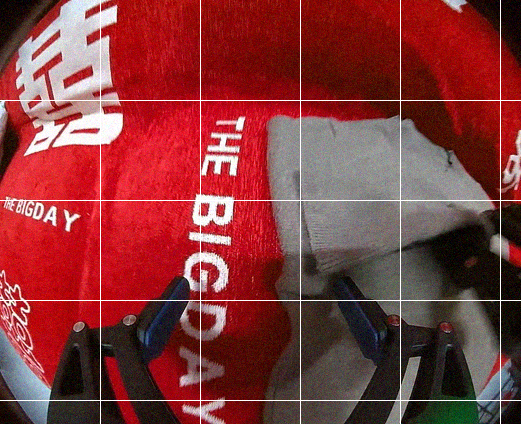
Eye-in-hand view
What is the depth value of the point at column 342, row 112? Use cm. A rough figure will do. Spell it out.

twenty-two centimetres

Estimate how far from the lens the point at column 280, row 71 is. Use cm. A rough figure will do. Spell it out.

eighteen centimetres

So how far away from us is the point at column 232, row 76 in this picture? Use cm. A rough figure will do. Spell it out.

nineteen centimetres

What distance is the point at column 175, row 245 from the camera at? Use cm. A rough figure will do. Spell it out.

seventeen centimetres

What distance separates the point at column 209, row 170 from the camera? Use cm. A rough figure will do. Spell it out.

twenty centimetres

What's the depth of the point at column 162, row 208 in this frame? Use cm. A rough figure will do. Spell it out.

eighteen centimetres

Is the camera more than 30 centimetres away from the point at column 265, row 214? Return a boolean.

false

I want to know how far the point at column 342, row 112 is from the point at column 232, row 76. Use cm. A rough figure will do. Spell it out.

fifteen centimetres

